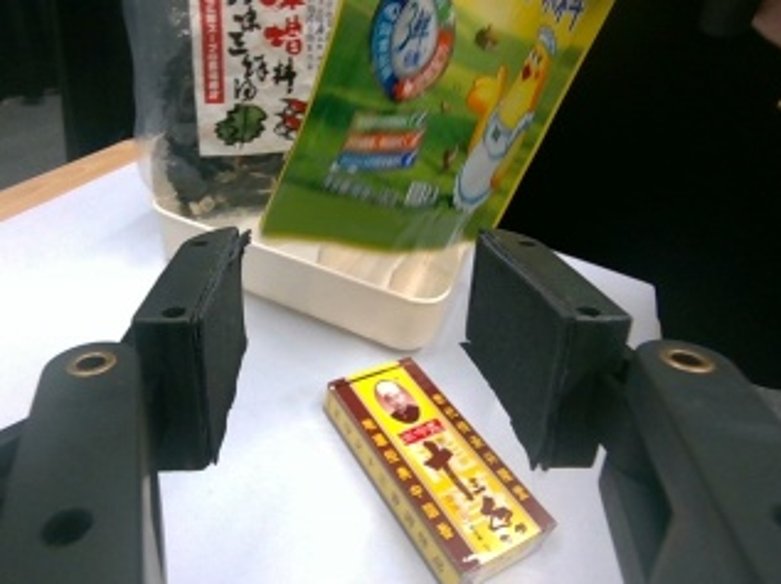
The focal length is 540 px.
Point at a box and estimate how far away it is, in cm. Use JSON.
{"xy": [471, 516], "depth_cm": 24.7}
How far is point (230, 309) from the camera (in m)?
0.10
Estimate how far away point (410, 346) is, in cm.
35.6
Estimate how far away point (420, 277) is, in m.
0.42
